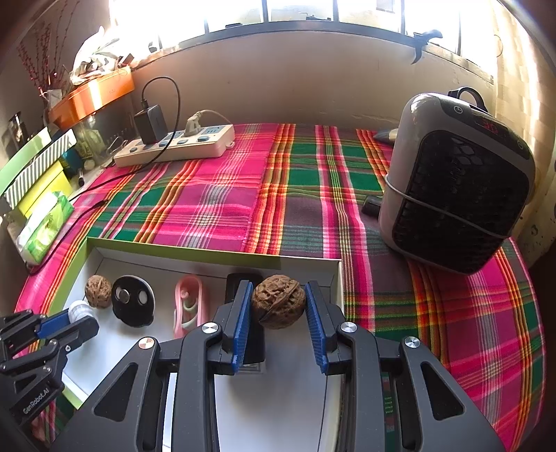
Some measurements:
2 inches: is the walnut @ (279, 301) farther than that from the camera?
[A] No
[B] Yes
B
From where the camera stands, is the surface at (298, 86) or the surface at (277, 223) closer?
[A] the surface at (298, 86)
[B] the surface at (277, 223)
B
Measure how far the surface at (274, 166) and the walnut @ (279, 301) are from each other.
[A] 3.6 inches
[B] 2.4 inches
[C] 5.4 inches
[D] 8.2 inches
D
